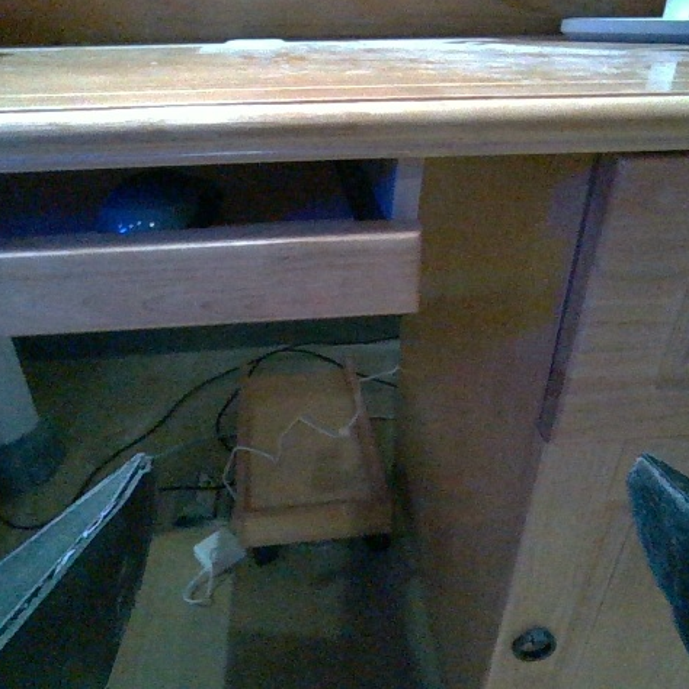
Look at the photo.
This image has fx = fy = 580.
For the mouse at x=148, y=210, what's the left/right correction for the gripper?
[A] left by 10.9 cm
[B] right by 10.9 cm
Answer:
[A]
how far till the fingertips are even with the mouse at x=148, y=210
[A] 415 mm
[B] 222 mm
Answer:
[B]
